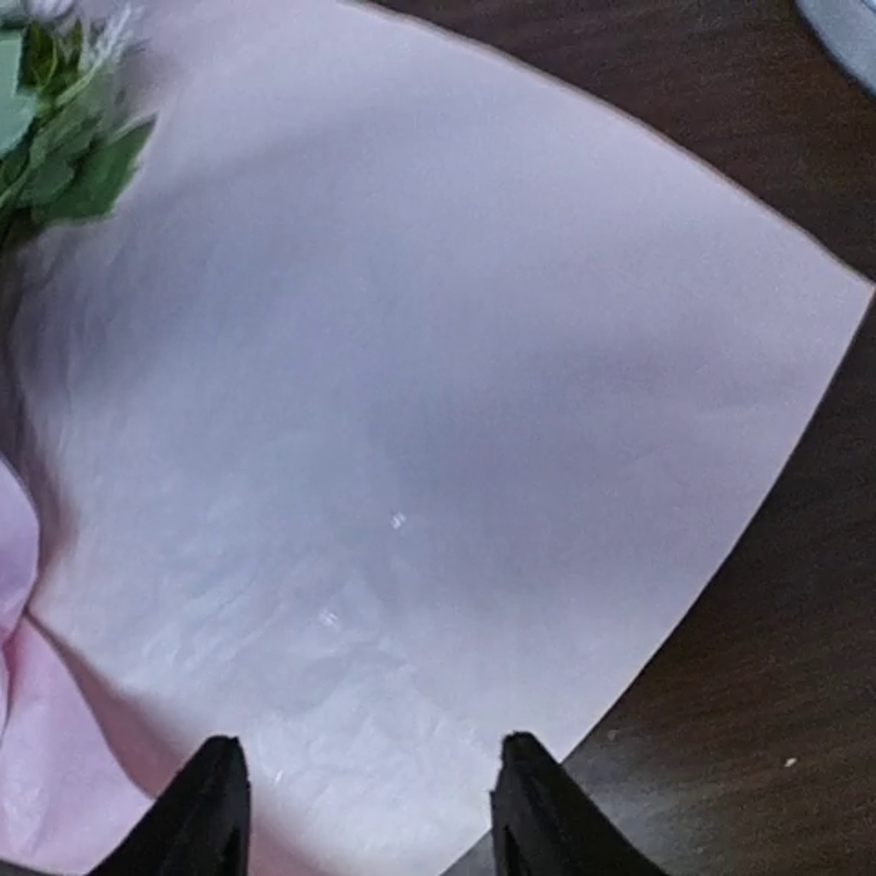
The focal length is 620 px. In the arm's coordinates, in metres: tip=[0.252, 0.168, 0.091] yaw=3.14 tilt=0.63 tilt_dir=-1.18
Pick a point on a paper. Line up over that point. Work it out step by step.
Paper: at (422, 378)
Where the gripper would land: (448, 664)
Offset right in the image ~ -0.005 m
Offset up in the image ~ 0.085 m
Image right, in the arm's axes = (cos(yaw), sin(yaw)) = (cos(3.14), sin(3.14)) = (-1.000, 0.002)
Image up, in the arm's axes = (-sin(yaw), cos(yaw)) = (-0.002, -1.000)
Move = offset right * image right + offset up * image up = -0.005 * (-1.000, 0.002) + 0.085 * (-0.002, -1.000) = (0.005, -0.085) m
New position = tip + move = (0.252, 0.168) + (0.005, -0.085) = (0.257, 0.083) m
Length of the move = sqrt(0.005**2 + (-0.085)**2) = 0.085 m
Lined up to begin with (within 0.02 m)? 0.085 >= 0.02, so no
